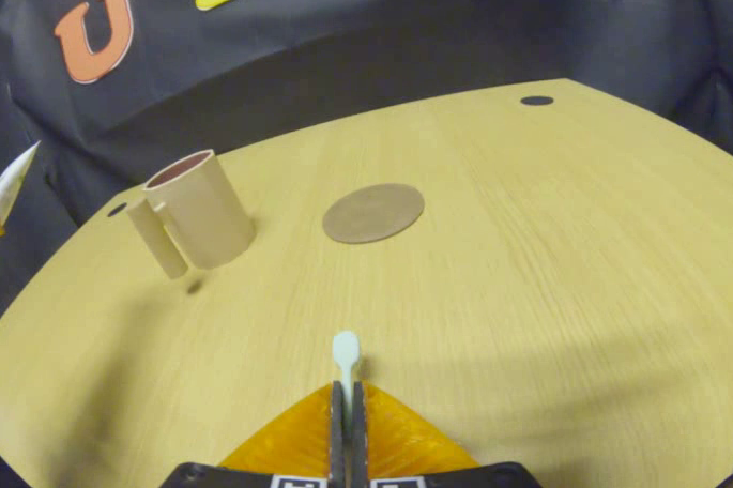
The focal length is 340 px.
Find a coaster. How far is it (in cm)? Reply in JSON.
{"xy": [381, 207], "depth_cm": 28.5}
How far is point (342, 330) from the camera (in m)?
0.186
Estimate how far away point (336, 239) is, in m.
0.263
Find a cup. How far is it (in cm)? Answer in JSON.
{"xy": [192, 220], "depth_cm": 25.3}
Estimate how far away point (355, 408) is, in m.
0.115
